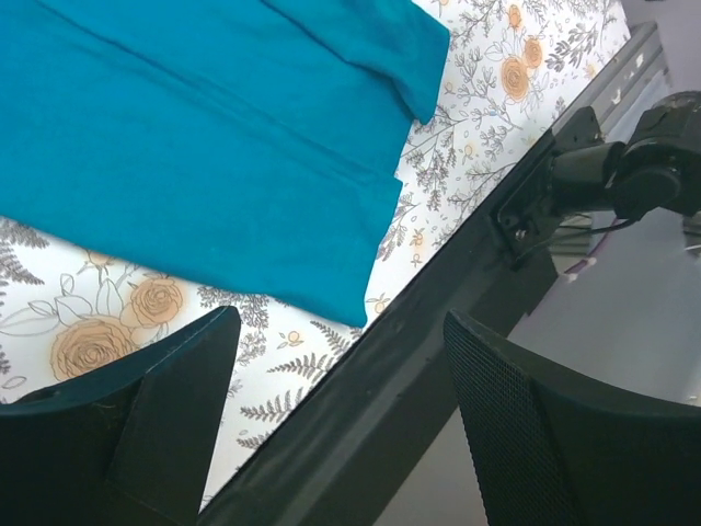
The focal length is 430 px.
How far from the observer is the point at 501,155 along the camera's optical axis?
0.39 m

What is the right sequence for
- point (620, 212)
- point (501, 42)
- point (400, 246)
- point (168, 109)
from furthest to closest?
point (501, 42), point (620, 212), point (400, 246), point (168, 109)

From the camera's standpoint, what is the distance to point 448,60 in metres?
0.35

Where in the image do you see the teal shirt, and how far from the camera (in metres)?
(220, 132), 0.253 metres

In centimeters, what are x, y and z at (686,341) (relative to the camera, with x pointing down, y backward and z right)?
(11.2, -64.2, 52.1)

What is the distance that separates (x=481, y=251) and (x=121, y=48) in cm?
30.8

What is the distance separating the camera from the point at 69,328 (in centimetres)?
21.9

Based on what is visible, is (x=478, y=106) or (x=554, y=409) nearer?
(x=554, y=409)

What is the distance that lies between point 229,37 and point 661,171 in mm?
314

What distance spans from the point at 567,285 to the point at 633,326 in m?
0.17

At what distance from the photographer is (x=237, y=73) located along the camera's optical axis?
25.7 centimetres

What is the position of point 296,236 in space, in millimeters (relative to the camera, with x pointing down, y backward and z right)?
(-20, -282, -30)

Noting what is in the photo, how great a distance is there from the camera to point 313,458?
302 millimetres

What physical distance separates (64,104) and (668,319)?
74.0 centimetres

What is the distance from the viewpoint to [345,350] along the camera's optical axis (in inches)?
12.22

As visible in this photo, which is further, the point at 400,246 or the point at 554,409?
the point at 400,246

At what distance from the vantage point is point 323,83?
289mm

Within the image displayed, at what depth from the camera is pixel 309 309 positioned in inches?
11.34
